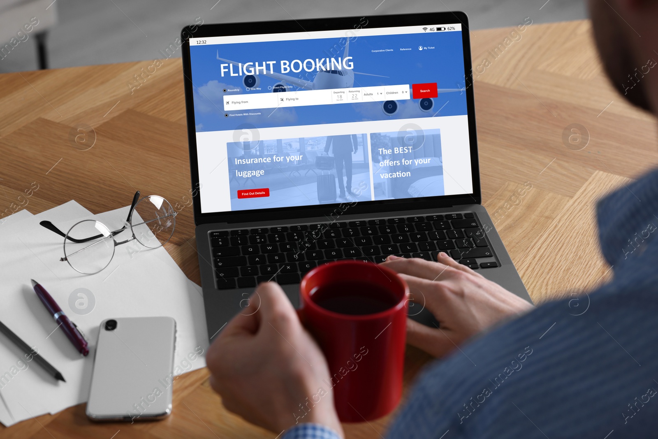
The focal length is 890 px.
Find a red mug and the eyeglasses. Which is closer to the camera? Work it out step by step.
Red mug: pixel (358, 334), depth ≈ 64.7 cm
Eyeglasses: pixel (103, 241), depth ≈ 90.7 cm
Compare the depths: 64.7 < 90.7
Closer to the camera: red mug
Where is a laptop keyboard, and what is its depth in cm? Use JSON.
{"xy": [343, 243], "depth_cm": 91.1}
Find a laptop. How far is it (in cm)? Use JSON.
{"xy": [332, 151], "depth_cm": 94.6}
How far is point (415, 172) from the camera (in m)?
0.96
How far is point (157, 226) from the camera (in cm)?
94.0
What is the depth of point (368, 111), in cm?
95.1
